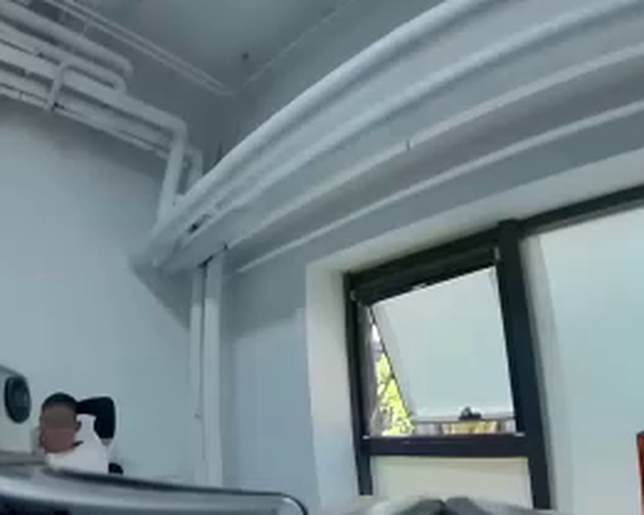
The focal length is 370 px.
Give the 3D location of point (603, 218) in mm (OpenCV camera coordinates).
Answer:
(1039, -187, 1143)

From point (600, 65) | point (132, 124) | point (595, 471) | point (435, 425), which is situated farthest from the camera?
point (132, 124)

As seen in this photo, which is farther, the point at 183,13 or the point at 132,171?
the point at 132,171

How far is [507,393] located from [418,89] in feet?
4.156

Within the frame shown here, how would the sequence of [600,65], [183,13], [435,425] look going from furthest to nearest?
[183,13] > [435,425] > [600,65]

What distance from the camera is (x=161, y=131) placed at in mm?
2383

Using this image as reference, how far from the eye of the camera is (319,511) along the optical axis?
1433mm

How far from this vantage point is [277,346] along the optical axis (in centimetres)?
189.9

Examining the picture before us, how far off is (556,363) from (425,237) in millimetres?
757

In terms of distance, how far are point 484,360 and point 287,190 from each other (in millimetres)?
1114

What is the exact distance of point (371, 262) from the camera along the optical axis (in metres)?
1.839

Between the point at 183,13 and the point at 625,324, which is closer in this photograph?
the point at 625,324

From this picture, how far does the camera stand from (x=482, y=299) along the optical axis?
1.470 metres

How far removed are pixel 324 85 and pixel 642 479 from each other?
128.1cm

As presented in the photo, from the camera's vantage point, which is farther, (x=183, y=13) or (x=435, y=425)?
(x=183, y=13)

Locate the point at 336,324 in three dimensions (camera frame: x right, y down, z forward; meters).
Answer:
(0.067, 0.330, 1.858)

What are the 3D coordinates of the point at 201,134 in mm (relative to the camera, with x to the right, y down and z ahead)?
(-822, -820, 2559)

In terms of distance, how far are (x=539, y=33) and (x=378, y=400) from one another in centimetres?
169.4

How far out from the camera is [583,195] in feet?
3.712

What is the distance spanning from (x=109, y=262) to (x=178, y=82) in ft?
4.130

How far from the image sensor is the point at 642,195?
0.999 metres

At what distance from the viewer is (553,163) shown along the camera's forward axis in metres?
1.027

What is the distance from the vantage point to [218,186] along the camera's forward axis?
1.566 meters
